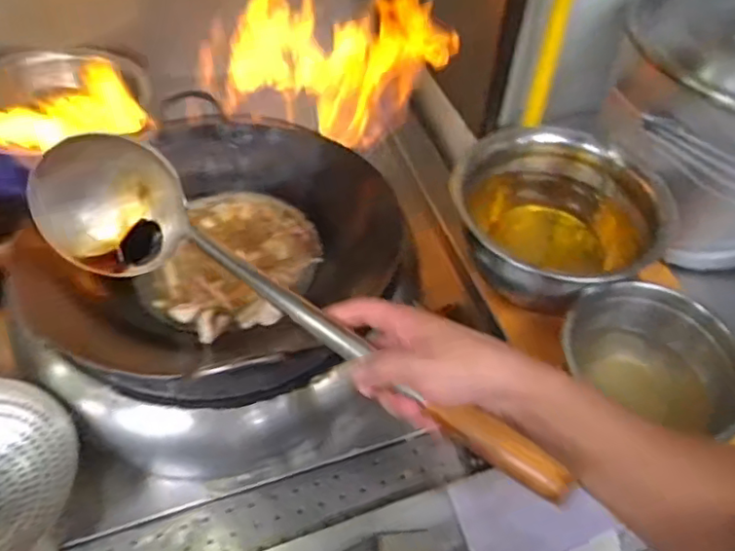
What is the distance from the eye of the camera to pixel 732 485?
0.384 metres

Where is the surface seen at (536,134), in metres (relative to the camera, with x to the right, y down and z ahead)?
(0.231, -0.192, 0.800)

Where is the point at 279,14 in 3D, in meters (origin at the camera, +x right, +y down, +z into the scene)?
(-0.130, -0.389, 0.889)

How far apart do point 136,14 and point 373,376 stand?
0.970 meters

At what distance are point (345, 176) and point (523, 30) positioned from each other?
32.9 centimetres

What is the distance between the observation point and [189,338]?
0.739 meters

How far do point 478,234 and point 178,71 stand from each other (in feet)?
2.473

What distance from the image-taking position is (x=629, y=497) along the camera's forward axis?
0.409m

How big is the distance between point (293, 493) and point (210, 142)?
48.9cm

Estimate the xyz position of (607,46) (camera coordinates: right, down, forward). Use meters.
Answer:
(0.370, -0.353, 0.888)

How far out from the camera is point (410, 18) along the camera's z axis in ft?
2.599

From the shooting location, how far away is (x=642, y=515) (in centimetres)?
40.8

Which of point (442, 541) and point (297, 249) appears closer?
point (442, 541)

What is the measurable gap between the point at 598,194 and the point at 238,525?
2.092 ft

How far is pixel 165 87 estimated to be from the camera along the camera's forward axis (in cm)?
119.1

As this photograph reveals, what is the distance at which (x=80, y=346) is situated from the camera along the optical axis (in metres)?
0.716

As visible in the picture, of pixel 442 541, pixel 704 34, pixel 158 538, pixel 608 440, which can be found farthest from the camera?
pixel 704 34

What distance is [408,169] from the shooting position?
1029 mm

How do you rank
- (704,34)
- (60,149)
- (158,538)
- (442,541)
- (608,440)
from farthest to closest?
(704,34) → (158,538) → (442,541) → (60,149) → (608,440)

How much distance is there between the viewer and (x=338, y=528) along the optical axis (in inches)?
25.85

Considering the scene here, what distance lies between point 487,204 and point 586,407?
1.466 ft

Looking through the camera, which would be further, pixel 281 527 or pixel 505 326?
pixel 505 326

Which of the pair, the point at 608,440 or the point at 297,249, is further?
the point at 297,249
